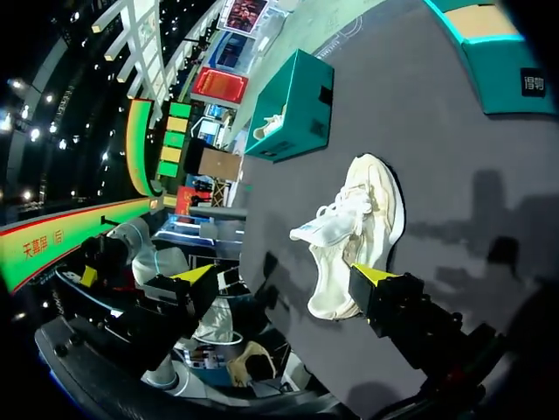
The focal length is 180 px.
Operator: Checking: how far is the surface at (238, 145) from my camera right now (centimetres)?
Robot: Approx. 545.7 centimetres.
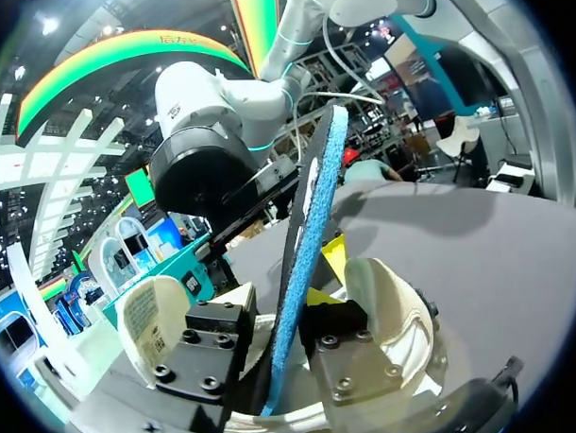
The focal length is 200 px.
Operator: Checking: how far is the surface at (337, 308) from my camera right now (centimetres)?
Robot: Approx. 8.3 centimetres.
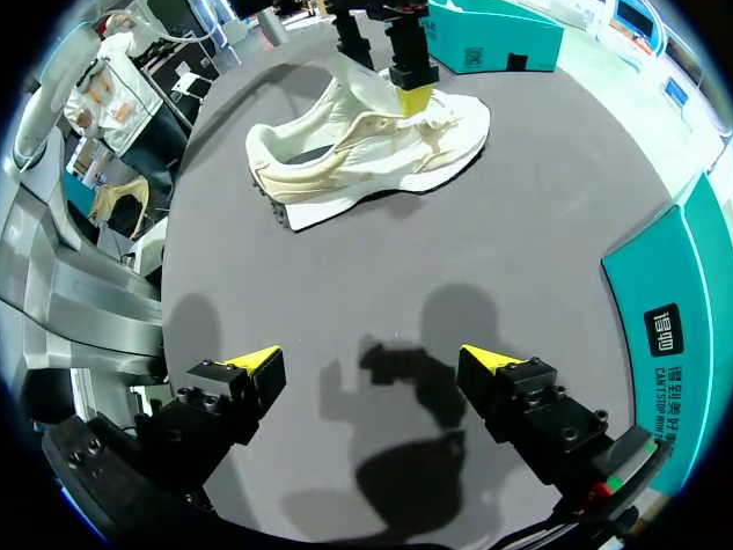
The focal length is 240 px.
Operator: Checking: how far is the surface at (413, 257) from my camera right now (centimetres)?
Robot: Approx. 24.4 centimetres.
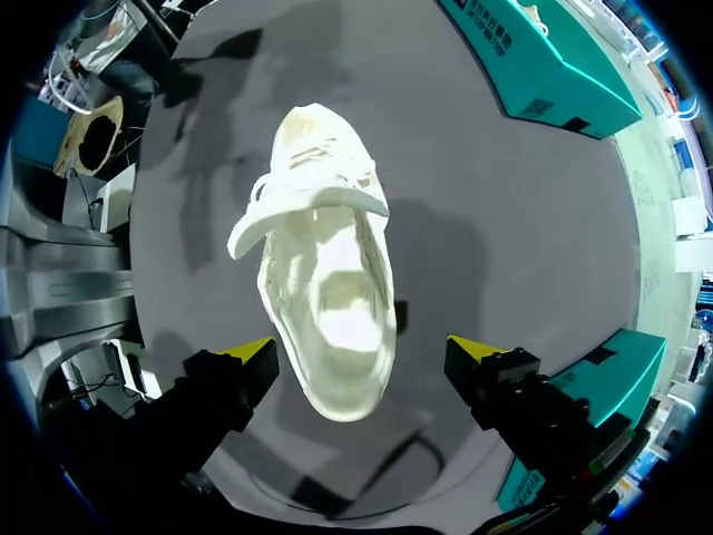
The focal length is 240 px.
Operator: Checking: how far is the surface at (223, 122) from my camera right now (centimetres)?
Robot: Approx. 25.4 centimetres.
